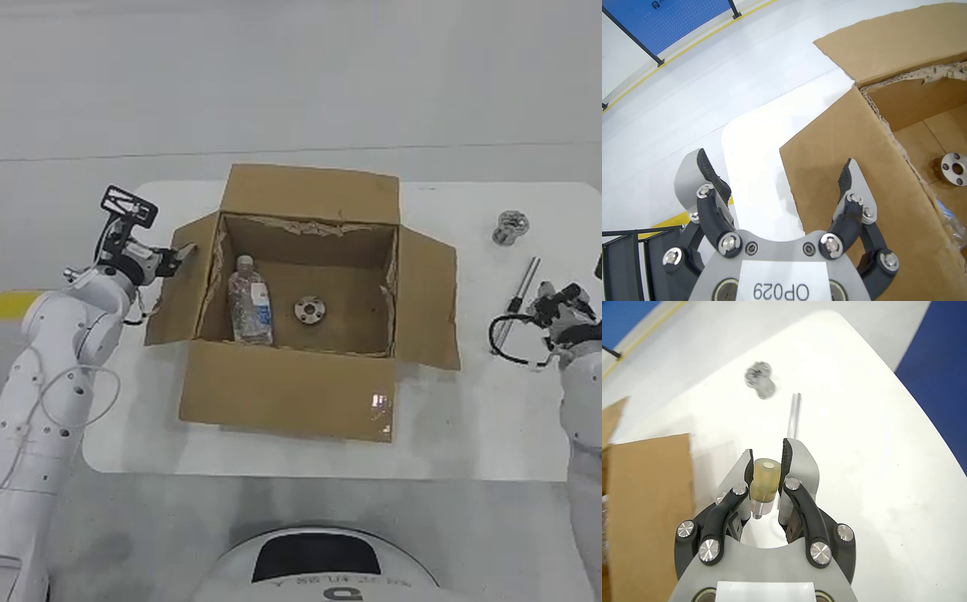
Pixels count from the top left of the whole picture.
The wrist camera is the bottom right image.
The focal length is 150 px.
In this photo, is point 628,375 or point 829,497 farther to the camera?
point 628,375

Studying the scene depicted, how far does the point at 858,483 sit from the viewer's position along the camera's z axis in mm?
253

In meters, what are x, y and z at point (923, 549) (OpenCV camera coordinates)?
(0.198, 0.140, 0.214)

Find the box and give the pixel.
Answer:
(649, 482)

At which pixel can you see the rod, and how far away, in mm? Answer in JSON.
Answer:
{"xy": [794, 415], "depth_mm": 291}

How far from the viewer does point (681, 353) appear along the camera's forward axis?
4.811 ft

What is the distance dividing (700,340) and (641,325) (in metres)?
1.386

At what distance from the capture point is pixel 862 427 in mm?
269

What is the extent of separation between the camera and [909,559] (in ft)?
0.707

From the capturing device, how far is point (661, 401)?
1376 mm

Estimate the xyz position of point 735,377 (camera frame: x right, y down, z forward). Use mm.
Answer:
(-127, -185, 365)

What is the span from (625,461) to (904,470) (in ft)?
1.446

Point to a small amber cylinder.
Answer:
(766, 482)

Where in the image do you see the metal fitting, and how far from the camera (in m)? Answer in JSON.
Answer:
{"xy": [761, 379], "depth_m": 0.283}

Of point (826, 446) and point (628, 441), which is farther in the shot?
point (628, 441)

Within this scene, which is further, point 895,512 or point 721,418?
point 721,418

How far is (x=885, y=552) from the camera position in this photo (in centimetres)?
22.5

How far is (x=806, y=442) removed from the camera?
0.942 ft

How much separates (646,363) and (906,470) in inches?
102.09

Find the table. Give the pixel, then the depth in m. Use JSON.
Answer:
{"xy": [861, 444], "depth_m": 0.265}

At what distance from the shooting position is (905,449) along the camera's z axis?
247mm

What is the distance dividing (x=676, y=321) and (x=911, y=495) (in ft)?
8.860
